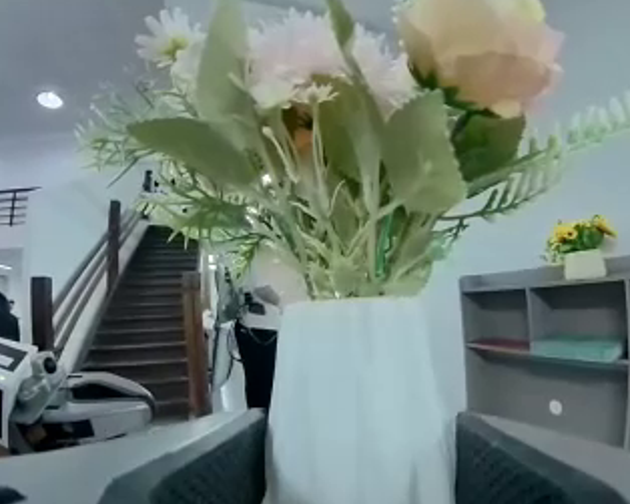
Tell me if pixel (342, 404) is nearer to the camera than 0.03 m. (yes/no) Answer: No.
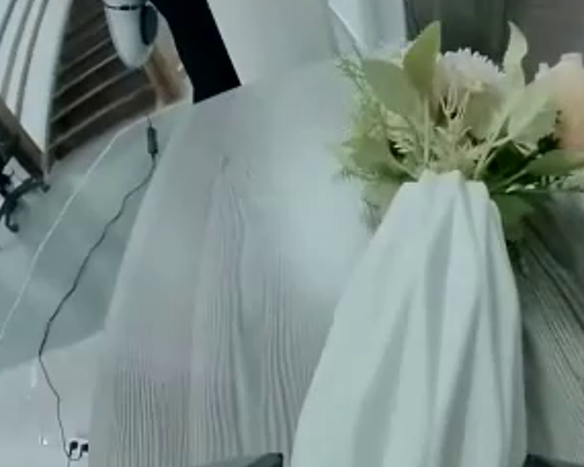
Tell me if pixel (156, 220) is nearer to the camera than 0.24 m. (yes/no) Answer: No.
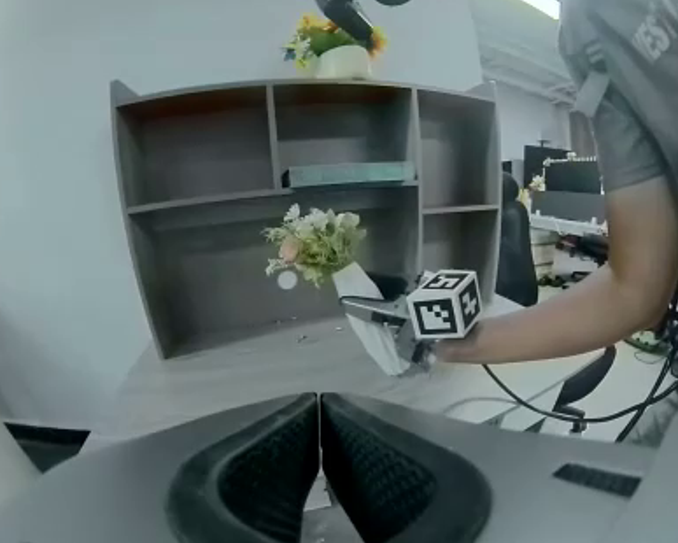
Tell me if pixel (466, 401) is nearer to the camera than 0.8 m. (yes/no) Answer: Yes.
